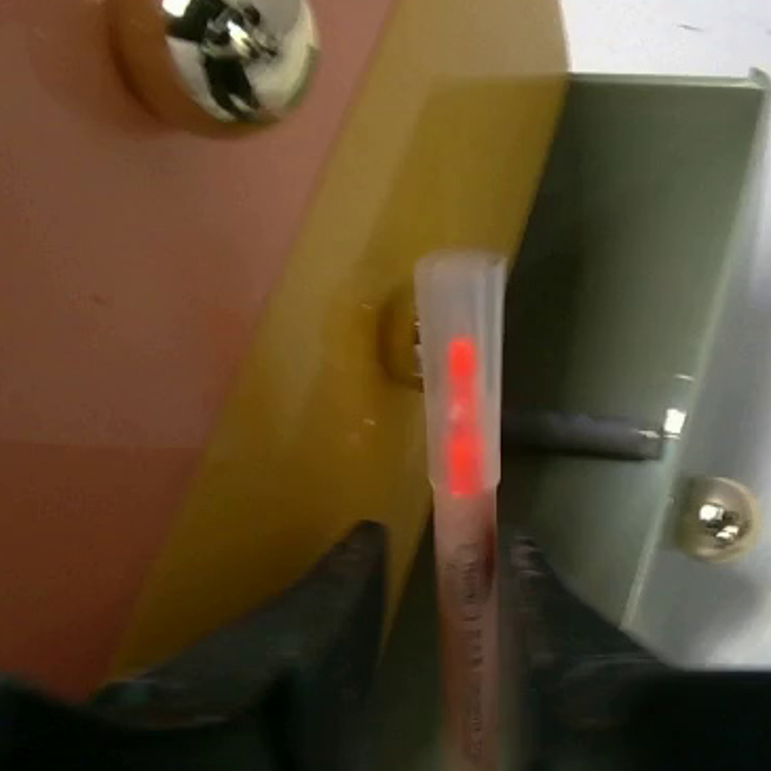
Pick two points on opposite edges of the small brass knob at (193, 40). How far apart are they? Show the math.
Physical size ≈ 2.2 cm
Edge pixels: (119, 53), (313, 21)
Size in pixels = sqrt((313 - 119)^2 + (53 - 21)^2) = 197 px
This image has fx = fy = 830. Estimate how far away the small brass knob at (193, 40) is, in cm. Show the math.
Distance = focal length * physical size / size in pixels = 830 * 2.2 / 197 = 9.3 cm
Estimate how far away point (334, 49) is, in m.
0.12
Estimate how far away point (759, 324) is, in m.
0.29
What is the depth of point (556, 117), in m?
0.22
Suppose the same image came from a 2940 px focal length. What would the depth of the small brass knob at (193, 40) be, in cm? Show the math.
Distance = focal length * physical size / size in pixels = 2940 * 2.2 / 197 = 32.8 cm
